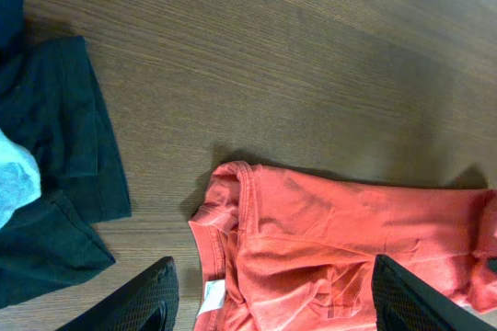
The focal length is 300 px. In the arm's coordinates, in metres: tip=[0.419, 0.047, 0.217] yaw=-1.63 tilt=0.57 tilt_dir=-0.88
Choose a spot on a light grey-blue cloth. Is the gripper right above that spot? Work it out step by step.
Light grey-blue cloth: pixel (11, 177)
Going straight down, the gripper lands at: (179, 181)
Offset right in the picture ≈ -0.117 m
Offset up in the picture ≈ 0.014 m
Picture right, in the arm's axes = (cos(yaw), sin(yaw)) = (cos(-1.63), sin(-1.63)) = (-0.059, -0.998)
Picture up, in the arm's axes = (-sin(yaw), cos(yaw)) = (0.998, -0.059)
Move = offset right × picture right + offset up × picture up = -0.117 × (-0.059, -0.998) + 0.014 × (0.998, -0.059) = (0.021, 0.116) m
Goal = tip + move = (0.419, 0.047) + (0.021, 0.116) = (0.440, 0.163) m
Length of the move = √(0.021² + 0.116²) = 0.118 m
Lined up (within 0.02 m)? 0.118 ≥ 0.02, so no
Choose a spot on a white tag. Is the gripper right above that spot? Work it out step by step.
White tag: pixel (213, 302)
Going straight down, the gripper lands at: (179, 181)
Offset right in the picture ≈ 0.032 m
Offset up in the picture ≈ -0.129 m
Picture right, in the arm's axes = (cos(yaw), sin(yaw)) = (cos(-1.63), sin(-1.63)) = (-0.059, -0.998)
Picture up, in the arm's axes = (-sin(yaw), cos(yaw)) = (0.998, -0.059)
Move = offset right × picture right + offset up × picture up = 0.032 × (-0.059, -0.998) + (-0.129) × (0.998, -0.059) = (-0.131, -0.024) m
Goal = tip + move = (0.419, 0.047) + (-0.131, -0.024) = (0.288, 0.023) m
Length of the move = √((-0.131)² + (-0.024)²) = 0.133 m
Lined up (within 0.02 m)? 0.133 ≥ 0.02, so no
